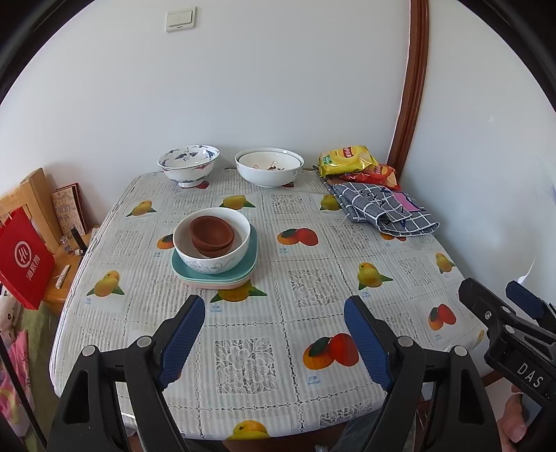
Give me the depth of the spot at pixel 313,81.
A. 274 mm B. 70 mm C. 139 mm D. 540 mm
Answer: D
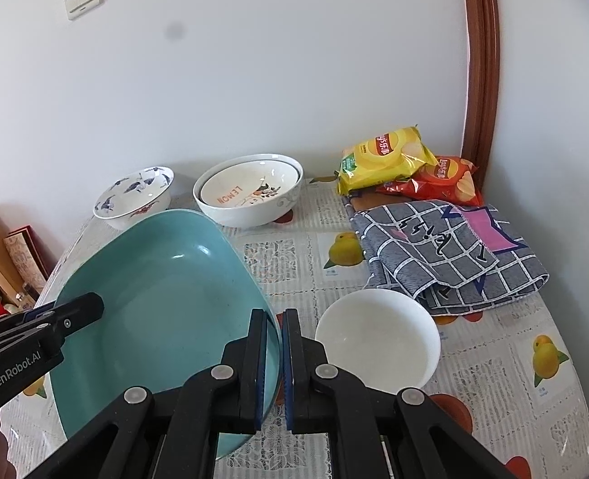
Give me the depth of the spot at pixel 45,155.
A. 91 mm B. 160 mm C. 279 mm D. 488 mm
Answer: D
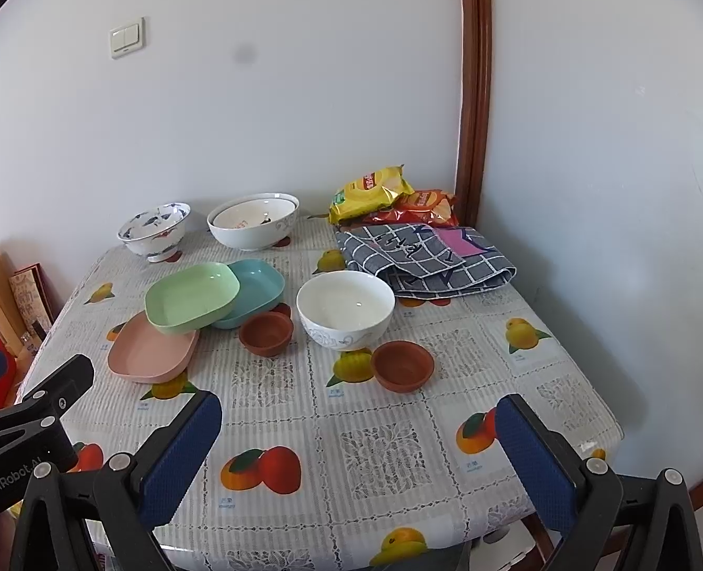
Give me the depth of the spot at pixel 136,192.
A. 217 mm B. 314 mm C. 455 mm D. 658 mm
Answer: D
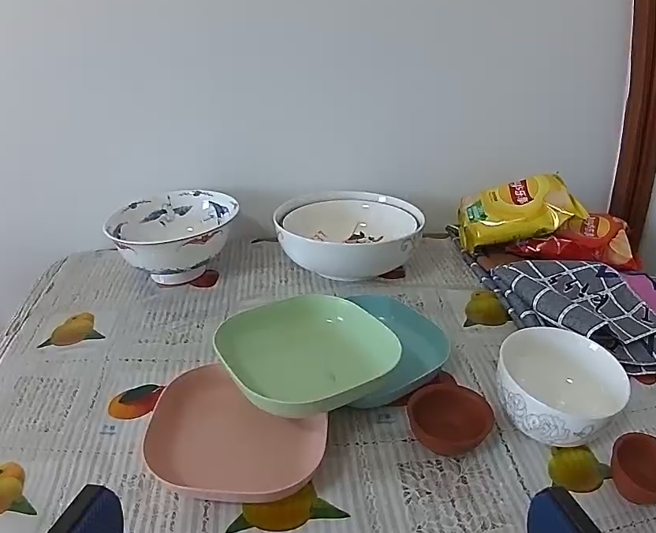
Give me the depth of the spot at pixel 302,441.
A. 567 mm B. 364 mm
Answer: B
